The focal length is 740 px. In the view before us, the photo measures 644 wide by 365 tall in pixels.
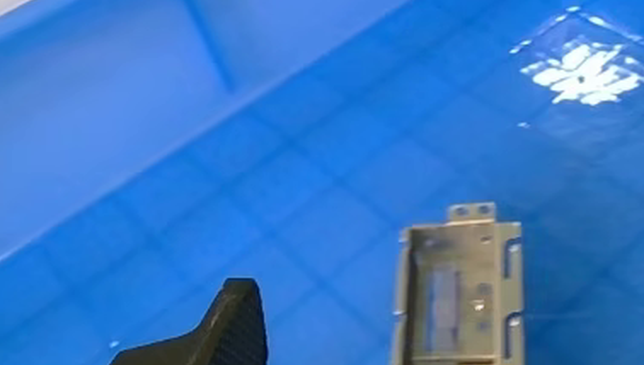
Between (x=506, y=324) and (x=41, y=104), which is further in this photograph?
(x=41, y=104)

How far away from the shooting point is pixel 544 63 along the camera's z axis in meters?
0.287

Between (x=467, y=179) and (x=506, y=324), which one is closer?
(x=506, y=324)

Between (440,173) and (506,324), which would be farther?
(440,173)

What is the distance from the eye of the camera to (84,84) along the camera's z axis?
0.281 metres

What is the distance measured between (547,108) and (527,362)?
0.107 m

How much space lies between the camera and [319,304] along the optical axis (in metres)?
0.238

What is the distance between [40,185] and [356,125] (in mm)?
116

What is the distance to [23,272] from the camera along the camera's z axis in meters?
0.284

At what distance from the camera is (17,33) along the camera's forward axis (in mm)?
263

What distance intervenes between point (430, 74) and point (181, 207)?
10.9 cm

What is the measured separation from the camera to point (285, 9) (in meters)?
0.310

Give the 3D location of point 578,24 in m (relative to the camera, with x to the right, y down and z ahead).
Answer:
(0.105, -0.065, 0.298)

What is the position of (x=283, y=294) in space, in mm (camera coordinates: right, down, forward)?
(-12, 36, 245)

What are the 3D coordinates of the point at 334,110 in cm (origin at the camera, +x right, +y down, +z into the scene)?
(0.6, -2.8, 30.0)

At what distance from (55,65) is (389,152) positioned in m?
0.116

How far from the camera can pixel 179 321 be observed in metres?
0.249

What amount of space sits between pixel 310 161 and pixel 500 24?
101 mm

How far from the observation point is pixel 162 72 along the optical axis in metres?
0.294

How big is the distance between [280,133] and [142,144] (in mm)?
52

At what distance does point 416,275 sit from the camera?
0.699ft
